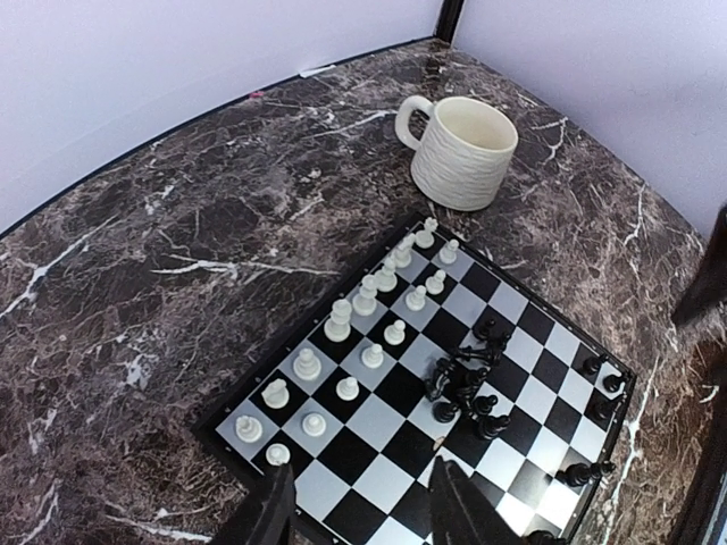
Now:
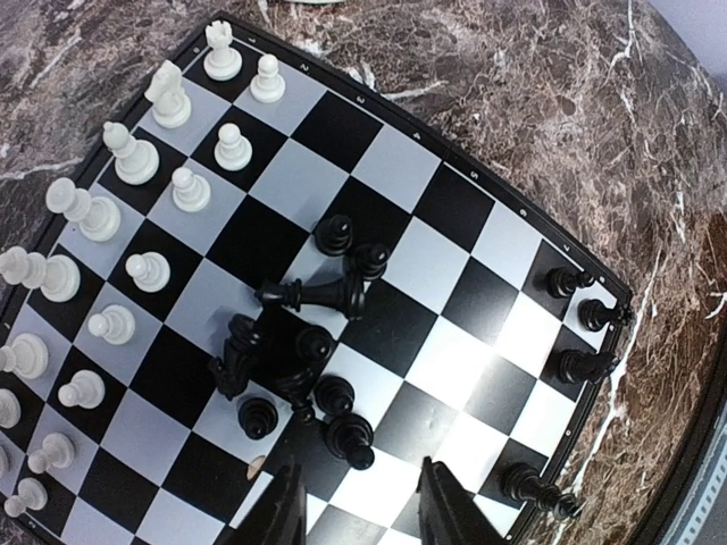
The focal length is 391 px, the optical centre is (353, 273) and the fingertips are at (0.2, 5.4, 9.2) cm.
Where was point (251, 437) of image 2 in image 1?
[441, 421]
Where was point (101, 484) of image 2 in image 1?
[338, 449]
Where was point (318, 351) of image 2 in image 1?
[480, 378]
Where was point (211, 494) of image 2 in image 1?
[410, 459]
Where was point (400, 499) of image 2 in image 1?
[512, 473]
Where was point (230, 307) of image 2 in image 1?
[434, 356]
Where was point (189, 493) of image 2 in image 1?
[397, 457]
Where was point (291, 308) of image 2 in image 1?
[463, 360]
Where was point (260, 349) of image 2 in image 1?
[451, 375]
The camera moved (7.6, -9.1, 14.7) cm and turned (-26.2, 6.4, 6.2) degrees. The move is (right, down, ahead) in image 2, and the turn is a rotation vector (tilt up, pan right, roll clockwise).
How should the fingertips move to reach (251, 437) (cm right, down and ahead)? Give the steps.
In image 1: (441, 421)
Lens distortion: noticeable, but triangulation still works here
With the camera's turn undone = (441, 421) rotated by (26.2, -6.4, -6.2) degrees = (397, 228)
Shift in y = 228 - 437 = -209 px
Pixels from centre = 228 - 273 = -45 px
Depth = (focal length * move down - pixels from centre * move ahead) / shift = (391 * (-9.1) - (-45) * 14.7) / (-209) = (-3558.1 - (-661.5)) / (-209) = -2896.6 / (-209) = 13.9 cm
Right of the camera ≈ -4.0 cm
Down from the camera ≈ 6.4 cm
From the fingertips = (right, down, depth) - fingertips = (-4.0, 6.4, 13.9) - (0.2, 5.4, 9.2) = (-4.2, 1.0, 4.7) cm
Is that point where the fingertips would close? no
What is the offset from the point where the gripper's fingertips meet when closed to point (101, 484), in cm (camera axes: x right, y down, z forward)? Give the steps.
In image 1: (338, 449)
Lens distortion: too large to triangulate
Depth by eye ≈ 12.8 cm
Right of the camera ≈ -11.0 cm
Down from the camera ≈ 9.2 cm
From the fingertips = (right, down, depth) - fingertips = (-11.0, 9.2, 12.8) - (0.2, 5.4, 9.2) = (-11.2, 3.8, 3.6) cm
Is that point where the fingertips would close? no
